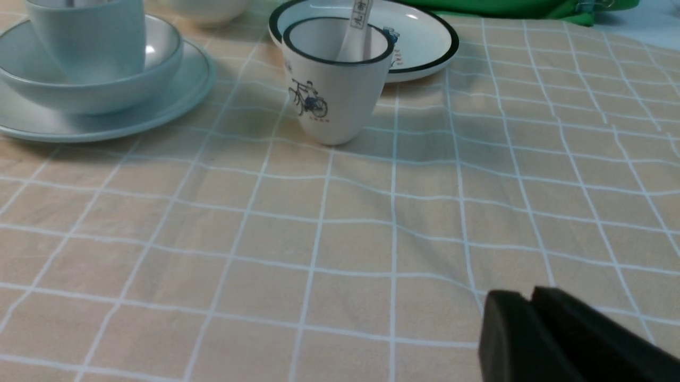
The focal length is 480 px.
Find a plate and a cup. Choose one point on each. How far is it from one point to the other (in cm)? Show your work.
Plate: pixel (423, 35), depth: about 51.6 cm
Cup: pixel (333, 86), depth: about 32.2 cm
Difference across the image: about 13.4 cm
Depth difference = 51.6 - 32.2 = 19.4 cm
Total distance = sqrt(difference across the image^2 + depth difference^2) = sqrt(13.4^2 + 19.4^2) = 23.6 cm
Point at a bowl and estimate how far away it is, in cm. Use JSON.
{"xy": [91, 96], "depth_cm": 31.7}
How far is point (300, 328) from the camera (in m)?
0.25
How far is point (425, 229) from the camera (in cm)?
31.4
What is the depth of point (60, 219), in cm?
29.1
